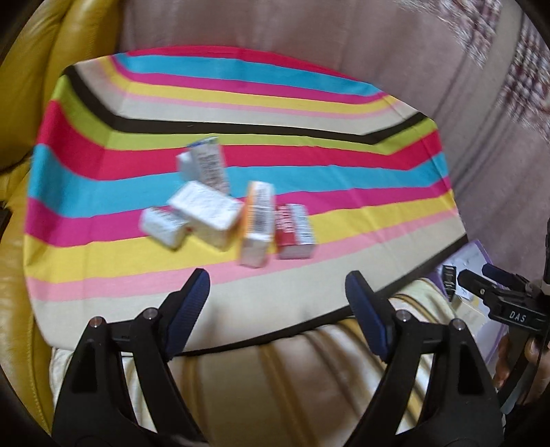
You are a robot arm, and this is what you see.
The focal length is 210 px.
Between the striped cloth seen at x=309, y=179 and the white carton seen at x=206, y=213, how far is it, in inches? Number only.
7.3
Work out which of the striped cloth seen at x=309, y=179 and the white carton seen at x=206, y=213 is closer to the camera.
white carton
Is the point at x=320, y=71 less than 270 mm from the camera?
no
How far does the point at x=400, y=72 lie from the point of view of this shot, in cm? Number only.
49.6
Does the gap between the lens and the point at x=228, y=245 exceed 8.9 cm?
yes
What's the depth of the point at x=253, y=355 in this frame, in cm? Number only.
13.9
